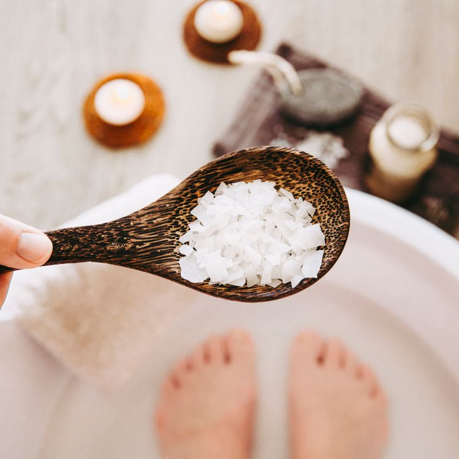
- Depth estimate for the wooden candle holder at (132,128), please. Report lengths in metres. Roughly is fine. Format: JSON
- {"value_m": 0.57}
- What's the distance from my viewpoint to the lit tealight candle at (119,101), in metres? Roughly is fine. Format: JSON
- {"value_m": 0.56}
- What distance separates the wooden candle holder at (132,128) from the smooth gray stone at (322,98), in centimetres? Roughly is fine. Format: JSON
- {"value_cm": 15}
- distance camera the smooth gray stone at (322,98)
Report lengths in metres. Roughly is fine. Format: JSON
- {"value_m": 0.55}
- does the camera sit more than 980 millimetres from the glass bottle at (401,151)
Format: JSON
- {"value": false}
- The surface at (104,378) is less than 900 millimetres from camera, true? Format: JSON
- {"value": true}
